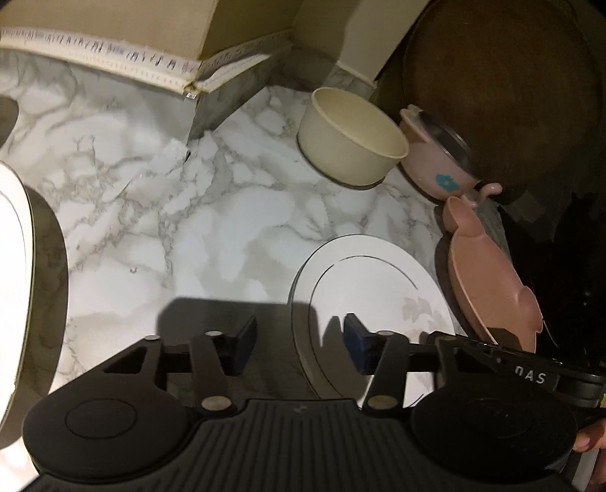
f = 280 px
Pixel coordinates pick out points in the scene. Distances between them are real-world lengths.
distance point [304, 294] to point [160, 182]:
0.14 m.
point [238, 107] ↔ point [161, 62] distance:
0.12 m.
point [238, 107] camera range:
0.29 m.
point [167, 435] camera depth:
0.04 m.
depth of point [160, 182]:
0.20 m.
farther item, point [304, 294] vs point [337, 180]:
Point [337, 180].
sensor-to-point [161, 62] distance:
0.17 m.
point [217, 126] camera range:
0.26 m.
